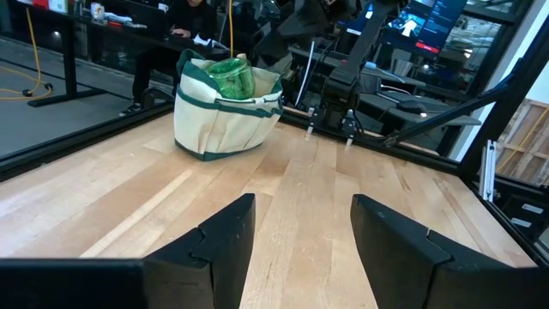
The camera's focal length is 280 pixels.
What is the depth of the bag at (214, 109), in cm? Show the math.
Actual size ≈ 17.9 cm
Edges: (176, 99), (274, 126)
Size in pixels = √((274 - 176)² + (126 - 99)²) = 102 px
Depth = focal length · actual size / size in pixels = 280 · 17.9 / 102 = 49.1 cm
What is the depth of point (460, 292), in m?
0.051
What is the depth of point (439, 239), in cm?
7.0
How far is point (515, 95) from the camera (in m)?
0.625
